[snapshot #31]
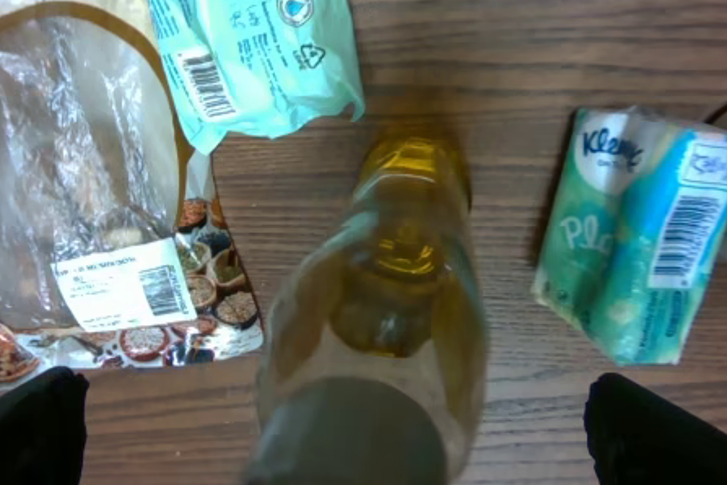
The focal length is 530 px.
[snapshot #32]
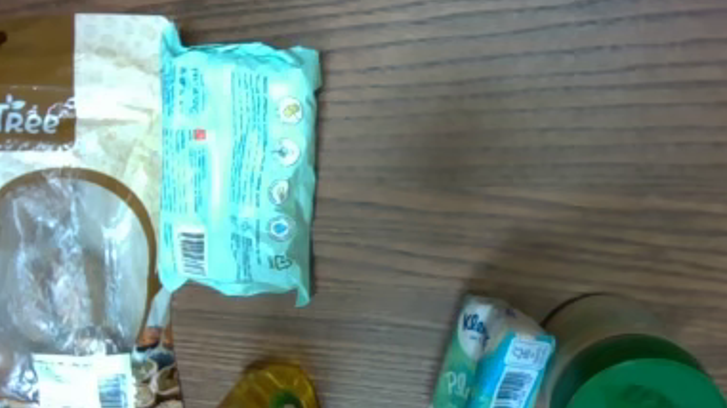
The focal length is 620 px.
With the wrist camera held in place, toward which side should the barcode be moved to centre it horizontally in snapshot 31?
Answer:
Left.
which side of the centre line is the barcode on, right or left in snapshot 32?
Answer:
Right.
